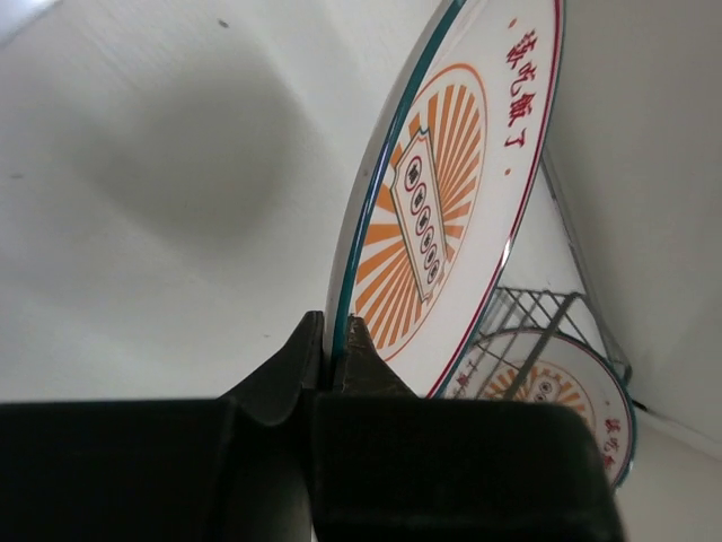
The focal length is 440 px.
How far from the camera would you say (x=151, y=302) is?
12.71 inches

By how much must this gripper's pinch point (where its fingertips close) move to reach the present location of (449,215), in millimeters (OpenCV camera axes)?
(47, -43, 41)

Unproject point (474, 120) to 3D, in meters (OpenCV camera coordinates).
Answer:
(0.048, -0.061, 0.175)

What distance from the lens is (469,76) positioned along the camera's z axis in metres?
0.157

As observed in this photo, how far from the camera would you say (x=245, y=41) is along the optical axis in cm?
30.8

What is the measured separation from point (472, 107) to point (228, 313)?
0.257 metres

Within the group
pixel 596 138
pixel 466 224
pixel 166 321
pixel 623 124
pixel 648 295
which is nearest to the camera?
pixel 466 224

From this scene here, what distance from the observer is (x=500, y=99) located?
0.596 ft

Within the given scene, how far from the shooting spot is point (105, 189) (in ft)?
0.939

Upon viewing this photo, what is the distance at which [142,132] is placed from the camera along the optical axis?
289 millimetres

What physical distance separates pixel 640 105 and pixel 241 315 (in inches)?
16.80

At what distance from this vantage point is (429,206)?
0.567ft

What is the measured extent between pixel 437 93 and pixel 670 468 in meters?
1.100

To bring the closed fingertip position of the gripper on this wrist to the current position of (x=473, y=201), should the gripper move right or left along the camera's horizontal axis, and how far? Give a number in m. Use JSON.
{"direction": "right", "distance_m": 0.061}

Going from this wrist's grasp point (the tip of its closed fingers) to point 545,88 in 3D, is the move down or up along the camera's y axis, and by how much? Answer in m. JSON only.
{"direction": "up", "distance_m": 0.101}

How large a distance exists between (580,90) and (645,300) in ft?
1.200

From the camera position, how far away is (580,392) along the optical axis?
49.9cm

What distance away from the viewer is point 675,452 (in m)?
0.927

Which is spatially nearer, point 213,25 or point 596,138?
point 213,25

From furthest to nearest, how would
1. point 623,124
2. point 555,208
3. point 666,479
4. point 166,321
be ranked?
point 666,479, point 555,208, point 623,124, point 166,321

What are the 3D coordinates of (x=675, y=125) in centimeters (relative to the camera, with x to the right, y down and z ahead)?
(31.0, -14.3, 42.1)

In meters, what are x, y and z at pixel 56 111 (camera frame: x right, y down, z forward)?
(-0.176, -0.098, 0.261)

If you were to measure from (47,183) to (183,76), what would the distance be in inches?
4.29

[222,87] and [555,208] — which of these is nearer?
[222,87]

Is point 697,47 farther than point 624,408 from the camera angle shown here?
No

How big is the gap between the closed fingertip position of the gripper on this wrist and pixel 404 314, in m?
0.046

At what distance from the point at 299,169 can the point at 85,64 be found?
15.7 cm
